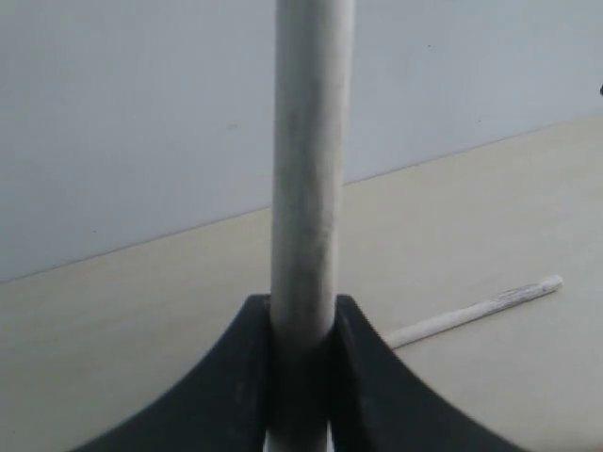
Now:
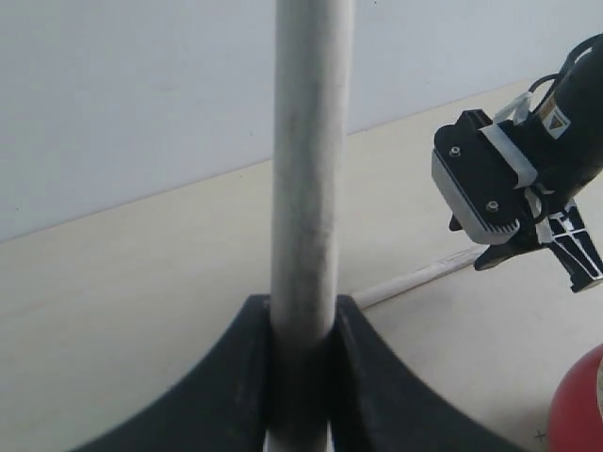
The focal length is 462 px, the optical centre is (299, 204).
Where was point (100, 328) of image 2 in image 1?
[164, 346]
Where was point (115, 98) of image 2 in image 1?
[187, 135]
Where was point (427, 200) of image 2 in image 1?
[478, 236]
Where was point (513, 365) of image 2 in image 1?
[565, 408]
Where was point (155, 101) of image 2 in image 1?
[222, 137]
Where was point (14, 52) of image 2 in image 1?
[105, 95]
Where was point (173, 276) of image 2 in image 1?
[231, 300]
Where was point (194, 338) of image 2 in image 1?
hidden
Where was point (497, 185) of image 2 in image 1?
moved
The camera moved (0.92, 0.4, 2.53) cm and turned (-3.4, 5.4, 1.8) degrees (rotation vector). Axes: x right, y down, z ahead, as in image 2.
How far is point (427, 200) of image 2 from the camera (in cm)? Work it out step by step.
Same point in image 1: (478, 236)
Lens distortion: small
Without the rotation = (478, 236) rotated by (3.4, -5.4, -1.8) degrees = (430, 203)
Parallax in x = 430 - 427 = 3 px, too small to triangulate
Depth: about 52.0 cm
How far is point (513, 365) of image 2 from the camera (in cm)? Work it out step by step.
Same point in image 1: (565, 408)
Lens distortion: small
Without the rotation = (565, 408) rotated by (3.4, -5.4, -1.8) degrees = (510, 360)
Parallax in y = 360 - 365 = -5 px, too small to triangulate
Depth: about 38.0 cm
